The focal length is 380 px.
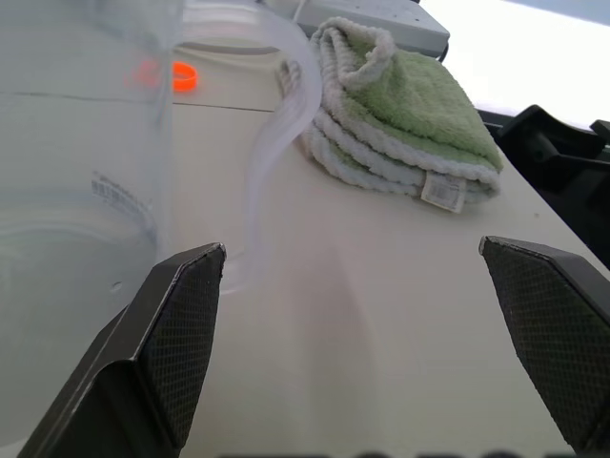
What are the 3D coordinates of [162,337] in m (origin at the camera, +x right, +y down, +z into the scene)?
(-0.023, 0.018, 0.062)

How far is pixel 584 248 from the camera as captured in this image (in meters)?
0.244

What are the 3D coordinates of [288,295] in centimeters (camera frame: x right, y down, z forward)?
(-0.6, 2.7, 15.0)

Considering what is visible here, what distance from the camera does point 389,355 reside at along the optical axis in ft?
0.475

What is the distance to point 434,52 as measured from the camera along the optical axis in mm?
404

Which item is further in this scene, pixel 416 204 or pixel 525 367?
pixel 416 204

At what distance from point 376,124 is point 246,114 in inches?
3.05

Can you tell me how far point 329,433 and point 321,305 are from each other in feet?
0.153

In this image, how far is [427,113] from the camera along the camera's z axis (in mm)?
223

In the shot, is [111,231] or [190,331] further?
[111,231]

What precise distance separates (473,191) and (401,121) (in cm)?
6.5

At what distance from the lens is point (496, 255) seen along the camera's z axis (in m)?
0.094

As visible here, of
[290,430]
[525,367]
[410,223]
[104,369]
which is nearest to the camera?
[104,369]

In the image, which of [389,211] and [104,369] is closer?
[104,369]

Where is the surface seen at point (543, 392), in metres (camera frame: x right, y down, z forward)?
(0.048, 0.033, 0.076)

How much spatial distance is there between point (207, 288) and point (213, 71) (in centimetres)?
20.7

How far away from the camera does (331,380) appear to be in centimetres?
13.1

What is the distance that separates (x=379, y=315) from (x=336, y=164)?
0.087m

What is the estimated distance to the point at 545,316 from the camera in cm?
7.4

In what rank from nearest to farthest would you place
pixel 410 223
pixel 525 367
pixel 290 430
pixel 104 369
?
pixel 104 369
pixel 525 367
pixel 290 430
pixel 410 223

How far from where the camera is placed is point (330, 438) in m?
0.118

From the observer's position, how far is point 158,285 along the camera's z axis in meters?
0.070

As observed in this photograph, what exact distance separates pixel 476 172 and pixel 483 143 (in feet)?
0.071
